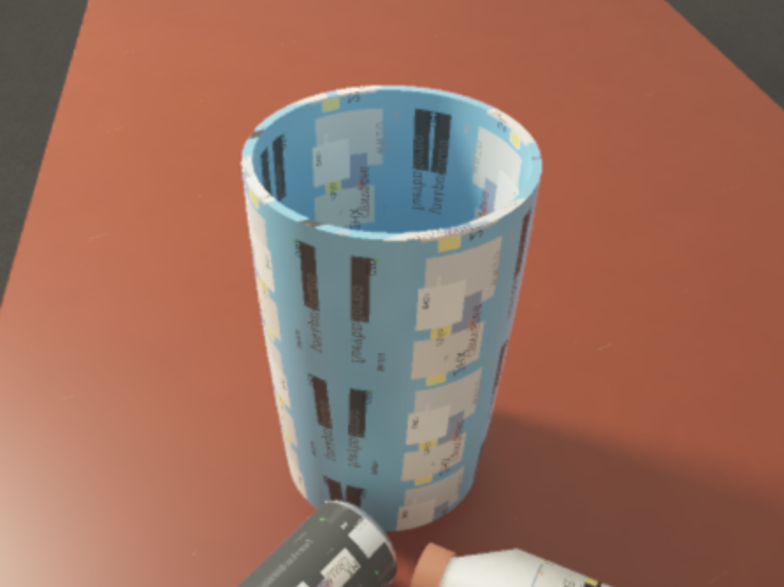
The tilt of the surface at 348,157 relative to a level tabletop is 88°.
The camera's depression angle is 39°.
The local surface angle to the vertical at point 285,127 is 1°.
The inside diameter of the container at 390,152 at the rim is 128 mm.
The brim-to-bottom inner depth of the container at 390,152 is 208 mm.
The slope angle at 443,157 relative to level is 89°.
